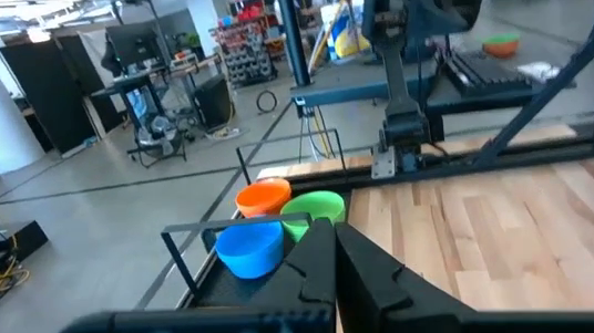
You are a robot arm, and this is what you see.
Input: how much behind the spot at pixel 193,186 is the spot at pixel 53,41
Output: 1.44 metres
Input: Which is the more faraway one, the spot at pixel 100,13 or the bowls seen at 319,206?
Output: The spot at pixel 100,13
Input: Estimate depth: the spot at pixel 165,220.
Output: 2.85 metres
